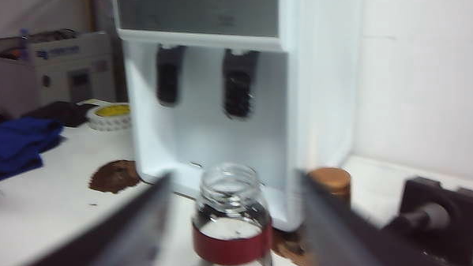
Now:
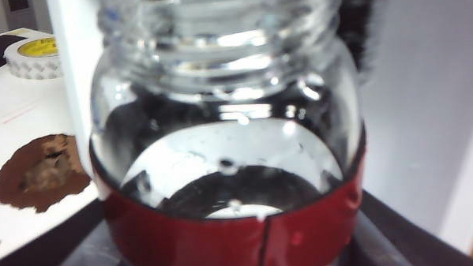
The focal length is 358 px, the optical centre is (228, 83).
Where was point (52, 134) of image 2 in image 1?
[118, 160]
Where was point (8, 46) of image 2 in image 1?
[87, 110]
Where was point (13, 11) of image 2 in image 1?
[76, 85]
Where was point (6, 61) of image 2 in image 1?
[87, 120]
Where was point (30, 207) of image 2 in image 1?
[109, 191]
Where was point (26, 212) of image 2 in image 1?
[107, 194]
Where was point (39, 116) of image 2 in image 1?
[109, 151]
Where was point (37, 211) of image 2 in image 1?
[113, 193]
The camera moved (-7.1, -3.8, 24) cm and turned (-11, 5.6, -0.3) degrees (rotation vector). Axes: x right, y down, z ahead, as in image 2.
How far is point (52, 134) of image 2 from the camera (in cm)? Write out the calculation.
Match in image 1: (118, 160)
Lens distortion: small
With the camera's turn undone = (118, 160) rotated by (11, -5.6, 0.3) degrees = (81, 91)
Shift in y = 91 - 134 = -43 px
Pixels from centre = 91 - 83 = 8 px
Depth = (focal length * move down - pixels from centre * move ahead) / shift = (358 * (-3.8) - 8 * 24) / (-43) = (-1360.4 - 192) / (-43) = -1552.4 / (-43) = 36.1 cm
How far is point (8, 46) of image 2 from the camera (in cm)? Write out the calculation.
Match in image 1: (87, 110)
Lens distortion: small
With the camera's turn undone = (87, 110) rotated by (11, -5.6, 0.3) degrees = (44, 40)
Shift in x = 44 - 8 = 36 px
Pixels from centre = 44 - 228 = -184 px
Depth = (focal length * move right - pixels from centre * move ahead) / shift = (358 * (-7.1) - (-184) * 24) / 36 = (-2541.8 - (-4416)) / 36 = 1874.2 / 36 = 52.1 cm
